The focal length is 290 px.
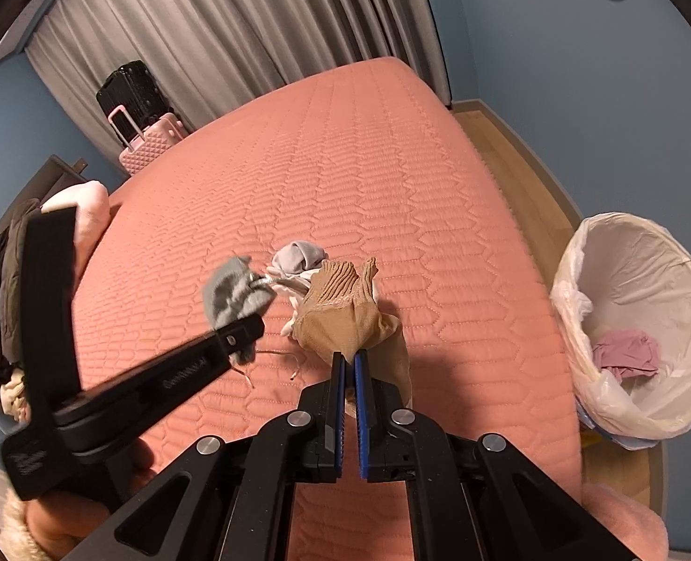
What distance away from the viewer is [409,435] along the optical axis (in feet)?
0.23

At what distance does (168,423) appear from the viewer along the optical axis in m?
0.28

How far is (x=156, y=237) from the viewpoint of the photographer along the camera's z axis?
1.879ft

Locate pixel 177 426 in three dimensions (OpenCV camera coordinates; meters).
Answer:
(-0.203, 0.173, 0.272)

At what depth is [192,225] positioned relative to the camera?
51.9cm

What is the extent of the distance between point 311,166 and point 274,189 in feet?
0.25

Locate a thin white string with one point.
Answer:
[295,366]

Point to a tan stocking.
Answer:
(344,315)

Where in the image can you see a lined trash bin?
(643, 324)

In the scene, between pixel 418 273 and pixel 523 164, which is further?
pixel 523 164

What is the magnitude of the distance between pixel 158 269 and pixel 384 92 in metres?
0.65

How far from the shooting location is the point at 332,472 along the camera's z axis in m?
0.07

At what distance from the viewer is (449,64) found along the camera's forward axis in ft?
4.00

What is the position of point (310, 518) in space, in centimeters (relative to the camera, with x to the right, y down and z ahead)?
(-3.0, 20.2, 18.3)

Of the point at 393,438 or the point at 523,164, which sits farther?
the point at 523,164

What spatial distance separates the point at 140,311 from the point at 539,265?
1038mm

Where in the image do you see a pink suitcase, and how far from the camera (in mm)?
[147, 147], 1316 mm

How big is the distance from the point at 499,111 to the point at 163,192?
1525 millimetres

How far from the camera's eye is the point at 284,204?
1.431ft

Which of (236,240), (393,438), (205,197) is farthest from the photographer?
(205,197)

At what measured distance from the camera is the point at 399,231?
1.073 ft
